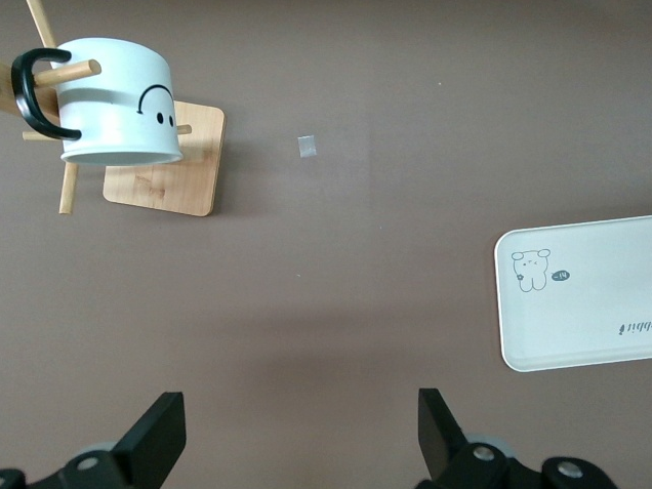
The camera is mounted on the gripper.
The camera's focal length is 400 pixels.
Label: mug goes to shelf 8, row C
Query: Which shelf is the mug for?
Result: The mug is for shelf 8.
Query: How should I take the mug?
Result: Grip it gently and ease its handle clear of the peg before moving it away.
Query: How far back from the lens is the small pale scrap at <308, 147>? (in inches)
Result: The camera is 23.2 inches from the small pale scrap at <308, 147>.
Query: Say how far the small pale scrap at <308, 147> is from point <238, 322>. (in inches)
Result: About 11.2 inches apart.
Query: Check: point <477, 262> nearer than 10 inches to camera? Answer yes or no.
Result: No
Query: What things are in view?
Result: A white mug with a black handle, a wooden peg stand, a white tray with a bear drawing, a small pale scrap and two black gripper fingers are in view.
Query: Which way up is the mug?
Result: Upside down
